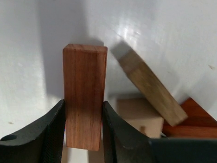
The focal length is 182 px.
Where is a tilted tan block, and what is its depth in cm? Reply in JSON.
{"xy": [151, 88], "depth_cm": 12.1}
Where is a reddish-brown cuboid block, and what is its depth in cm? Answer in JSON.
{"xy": [84, 92], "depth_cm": 13.3}
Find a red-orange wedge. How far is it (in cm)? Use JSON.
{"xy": [196, 120], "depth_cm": 14.2}
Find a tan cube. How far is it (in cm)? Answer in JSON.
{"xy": [140, 115], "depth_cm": 13.6}
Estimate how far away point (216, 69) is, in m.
0.151
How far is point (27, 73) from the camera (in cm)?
14.2
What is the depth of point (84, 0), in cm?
12.1
